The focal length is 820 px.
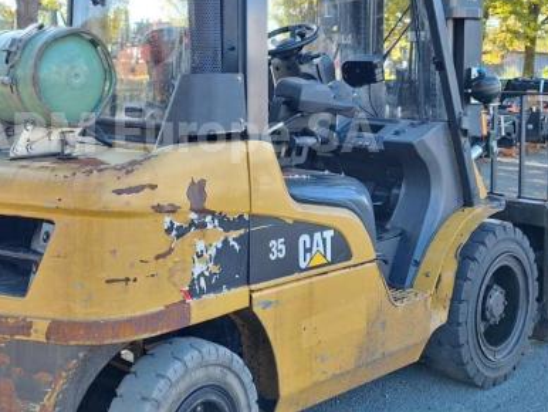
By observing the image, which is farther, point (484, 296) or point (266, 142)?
point (484, 296)

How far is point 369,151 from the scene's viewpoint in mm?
4627

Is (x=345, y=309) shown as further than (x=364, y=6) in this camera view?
No

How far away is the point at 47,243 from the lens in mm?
3010

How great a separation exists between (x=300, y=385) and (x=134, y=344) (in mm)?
734

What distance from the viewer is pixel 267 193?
3.38 metres

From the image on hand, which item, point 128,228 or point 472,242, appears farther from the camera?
point 472,242

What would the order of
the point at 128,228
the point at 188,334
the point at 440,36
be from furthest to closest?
the point at 440,36, the point at 188,334, the point at 128,228

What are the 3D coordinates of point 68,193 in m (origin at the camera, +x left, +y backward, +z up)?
(0.73, -2.88, 0.04)

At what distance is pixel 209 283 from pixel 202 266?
8cm

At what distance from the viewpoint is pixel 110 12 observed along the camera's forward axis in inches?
152

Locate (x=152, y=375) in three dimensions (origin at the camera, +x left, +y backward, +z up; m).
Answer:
(0.46, -3.11, -0.64)

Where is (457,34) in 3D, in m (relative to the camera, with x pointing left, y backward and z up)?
(-1.05, -4.82, 0.99)

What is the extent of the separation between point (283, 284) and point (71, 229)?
0.98 m

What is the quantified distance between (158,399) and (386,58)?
7.79 feet

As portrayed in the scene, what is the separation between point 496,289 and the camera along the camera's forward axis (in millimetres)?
4915

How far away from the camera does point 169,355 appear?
317 cm

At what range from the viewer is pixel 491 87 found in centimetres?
462

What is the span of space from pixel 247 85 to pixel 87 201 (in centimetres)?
86

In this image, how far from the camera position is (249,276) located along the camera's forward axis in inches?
131

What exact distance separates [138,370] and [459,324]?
6.88 ft

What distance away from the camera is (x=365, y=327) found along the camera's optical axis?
3.92 meters

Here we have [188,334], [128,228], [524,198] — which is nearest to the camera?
[128,228]
